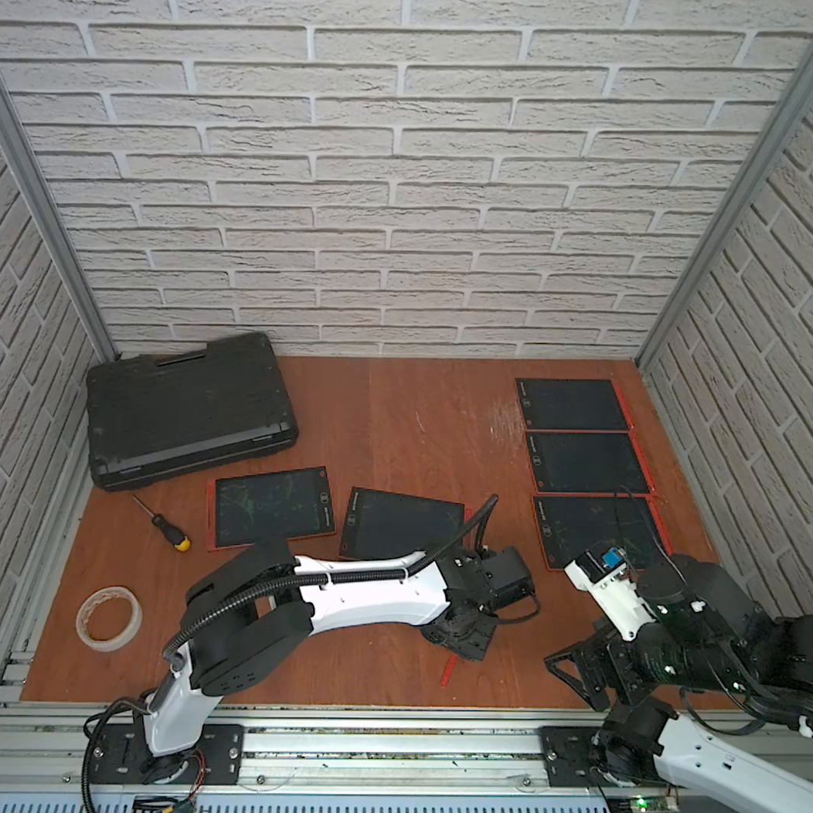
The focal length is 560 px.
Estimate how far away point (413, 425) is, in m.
1.120
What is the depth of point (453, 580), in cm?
60.7
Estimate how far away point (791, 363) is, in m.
0.853
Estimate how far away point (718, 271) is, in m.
1.038
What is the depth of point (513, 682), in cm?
81.8
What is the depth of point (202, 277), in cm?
111.5
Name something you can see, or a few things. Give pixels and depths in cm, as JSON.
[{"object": "black plastic tool case", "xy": [226, 399], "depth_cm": 107.8}]
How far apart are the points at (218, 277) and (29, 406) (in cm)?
41.6
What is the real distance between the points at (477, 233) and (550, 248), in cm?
14.6
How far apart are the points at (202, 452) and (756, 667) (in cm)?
81.4
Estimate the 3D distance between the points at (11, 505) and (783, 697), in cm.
101.2
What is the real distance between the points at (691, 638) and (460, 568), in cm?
22.2
